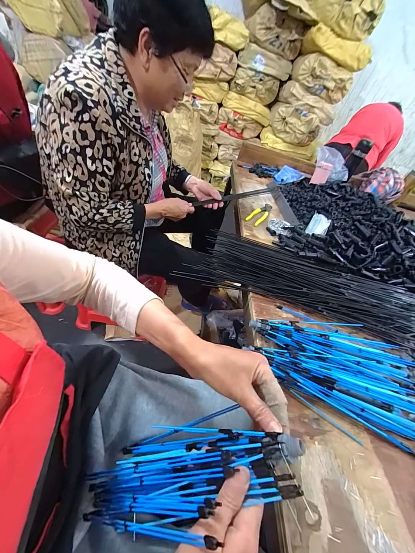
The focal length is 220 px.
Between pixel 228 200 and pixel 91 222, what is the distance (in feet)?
1.496

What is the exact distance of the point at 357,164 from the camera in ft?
3.304

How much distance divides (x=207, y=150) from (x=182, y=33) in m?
1.616

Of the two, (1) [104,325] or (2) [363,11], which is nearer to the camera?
(1) [104,325]

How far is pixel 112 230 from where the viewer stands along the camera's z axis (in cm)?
65.0

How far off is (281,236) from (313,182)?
50.2cm

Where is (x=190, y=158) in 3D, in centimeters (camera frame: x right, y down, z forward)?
(-13.9, -97.3, 184.2)

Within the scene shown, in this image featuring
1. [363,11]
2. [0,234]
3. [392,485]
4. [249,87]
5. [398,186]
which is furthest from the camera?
[249,87]

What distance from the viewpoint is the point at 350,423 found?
1.215 feet

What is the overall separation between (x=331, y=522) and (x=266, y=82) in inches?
92.88

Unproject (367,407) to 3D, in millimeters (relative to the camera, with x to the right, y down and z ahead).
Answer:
(262, 214, 364)

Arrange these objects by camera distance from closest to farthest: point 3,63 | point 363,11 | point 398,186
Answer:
point 3,63, point 398,186, point 363,11

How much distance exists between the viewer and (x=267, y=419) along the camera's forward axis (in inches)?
9.52

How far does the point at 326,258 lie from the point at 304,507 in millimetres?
548

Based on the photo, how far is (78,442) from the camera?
0.351m

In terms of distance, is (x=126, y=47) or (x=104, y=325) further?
(x=104, y=325)

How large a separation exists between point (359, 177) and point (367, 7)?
1.119 metres

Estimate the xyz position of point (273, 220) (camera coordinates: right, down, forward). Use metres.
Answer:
(0.221, -0.189, 0.753)

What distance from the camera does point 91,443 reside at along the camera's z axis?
1.167 ft

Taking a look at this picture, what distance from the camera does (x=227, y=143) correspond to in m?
2.004

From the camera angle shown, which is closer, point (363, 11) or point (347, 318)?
point (347, 318)

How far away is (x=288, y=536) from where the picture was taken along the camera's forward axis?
0.857ft

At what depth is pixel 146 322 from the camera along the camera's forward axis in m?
0.304
